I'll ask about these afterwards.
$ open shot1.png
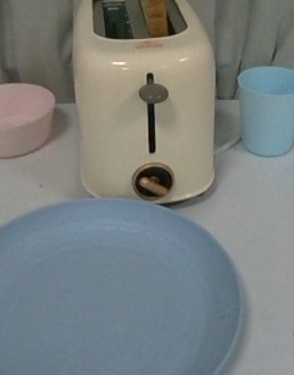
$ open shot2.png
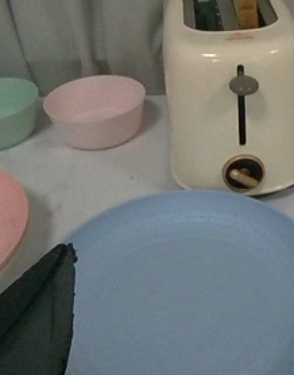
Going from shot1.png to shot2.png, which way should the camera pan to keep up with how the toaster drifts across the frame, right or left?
Right.
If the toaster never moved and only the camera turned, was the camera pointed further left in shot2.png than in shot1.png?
Yes.
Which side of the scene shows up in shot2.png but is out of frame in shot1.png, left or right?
Left.
